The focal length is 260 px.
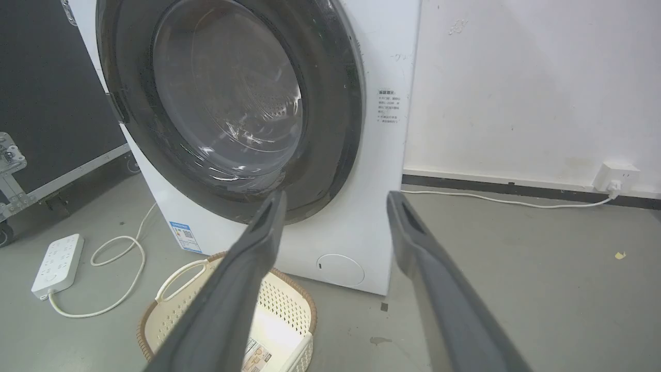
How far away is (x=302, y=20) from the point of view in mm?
308

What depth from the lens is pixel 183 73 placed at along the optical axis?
1.516 ft

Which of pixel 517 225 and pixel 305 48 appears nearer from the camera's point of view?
pixel 305 48

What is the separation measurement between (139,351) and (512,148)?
118.0 centimetres

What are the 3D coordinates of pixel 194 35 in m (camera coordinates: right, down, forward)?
(-0.223, -0.246, 0.414)

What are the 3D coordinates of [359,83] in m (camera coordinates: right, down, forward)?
(0.038, -0.122, 0.310)

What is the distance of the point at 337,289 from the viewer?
64.8cm

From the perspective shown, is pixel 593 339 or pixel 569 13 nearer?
pixel 593 339

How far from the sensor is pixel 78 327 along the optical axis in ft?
1.927

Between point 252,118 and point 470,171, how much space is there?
79.7 centimetres

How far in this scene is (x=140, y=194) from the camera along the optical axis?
1.101 metres

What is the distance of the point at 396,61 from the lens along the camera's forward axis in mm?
324

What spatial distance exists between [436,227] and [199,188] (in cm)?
69.5

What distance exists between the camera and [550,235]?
746 millimetres

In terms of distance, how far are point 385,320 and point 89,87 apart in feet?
4.394

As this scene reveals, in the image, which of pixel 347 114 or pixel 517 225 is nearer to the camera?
pixel 347 114

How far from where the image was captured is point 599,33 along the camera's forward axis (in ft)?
2.040

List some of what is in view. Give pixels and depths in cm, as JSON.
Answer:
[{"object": "door", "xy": [227, 104], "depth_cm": 48.0}]
